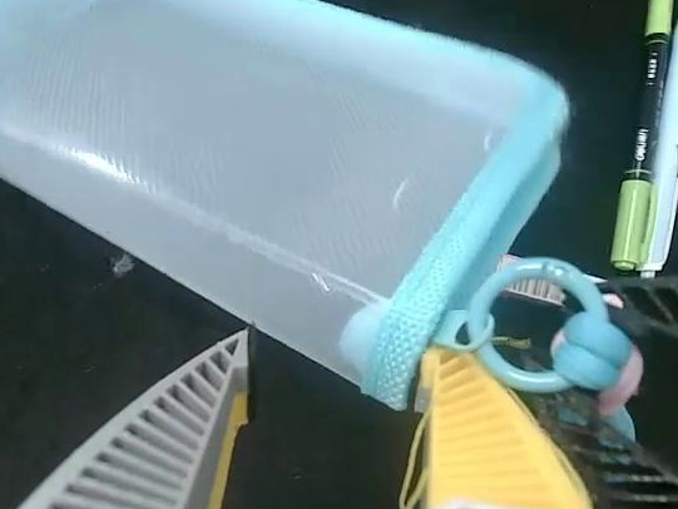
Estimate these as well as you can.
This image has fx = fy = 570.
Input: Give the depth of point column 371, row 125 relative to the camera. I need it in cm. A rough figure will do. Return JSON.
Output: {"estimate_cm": 23}
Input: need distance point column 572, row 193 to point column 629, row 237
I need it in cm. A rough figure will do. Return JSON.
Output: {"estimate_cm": 3}
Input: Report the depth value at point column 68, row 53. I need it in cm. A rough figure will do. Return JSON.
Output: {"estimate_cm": 26}
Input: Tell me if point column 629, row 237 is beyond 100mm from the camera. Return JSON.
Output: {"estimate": true}
